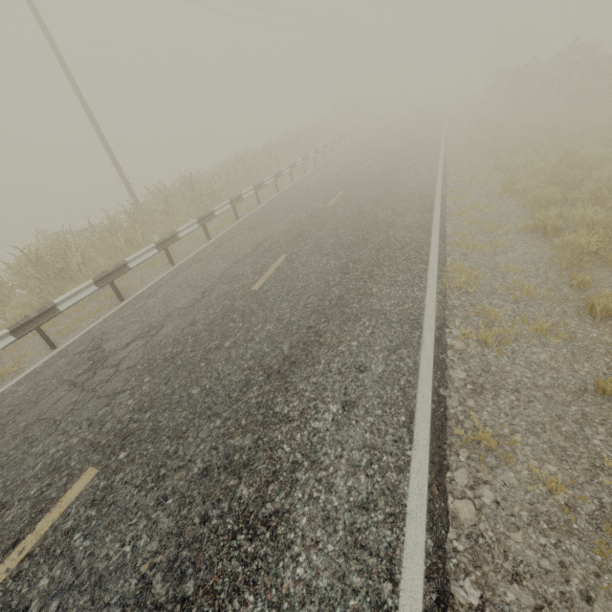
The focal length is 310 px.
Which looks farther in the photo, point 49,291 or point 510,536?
point 49,291

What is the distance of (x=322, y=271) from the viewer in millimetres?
6910

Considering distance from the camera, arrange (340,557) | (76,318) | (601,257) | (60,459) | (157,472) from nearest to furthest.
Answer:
(340,557), (157,472), (60,459), (601,257), (76,318)

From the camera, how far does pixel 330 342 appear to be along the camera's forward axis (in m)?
4.86

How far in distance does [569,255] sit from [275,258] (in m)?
6.05

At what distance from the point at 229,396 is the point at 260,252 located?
16.7ft

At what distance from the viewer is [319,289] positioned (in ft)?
20.6

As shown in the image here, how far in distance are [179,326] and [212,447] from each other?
310cm

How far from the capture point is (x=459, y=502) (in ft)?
9.52

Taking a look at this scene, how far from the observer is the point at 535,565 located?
97.3 inches

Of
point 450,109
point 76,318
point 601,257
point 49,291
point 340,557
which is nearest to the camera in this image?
point 340,557

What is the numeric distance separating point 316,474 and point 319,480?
2.8 inches

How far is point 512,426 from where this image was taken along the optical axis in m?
3.44

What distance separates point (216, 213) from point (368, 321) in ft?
27.2

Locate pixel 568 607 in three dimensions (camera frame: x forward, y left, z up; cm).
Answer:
(225, -193, -222)

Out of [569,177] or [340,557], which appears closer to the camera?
[340,557]

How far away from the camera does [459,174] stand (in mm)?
11805

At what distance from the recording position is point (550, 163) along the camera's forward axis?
10078 millimetres

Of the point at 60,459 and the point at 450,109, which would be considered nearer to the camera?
the point at 60,459

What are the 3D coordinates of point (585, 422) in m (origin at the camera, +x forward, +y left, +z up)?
(3.33, -3.04, -1.26)

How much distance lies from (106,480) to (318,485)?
2482 millimetres

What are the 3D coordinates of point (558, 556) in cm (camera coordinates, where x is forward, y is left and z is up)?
(249, -206, -203)
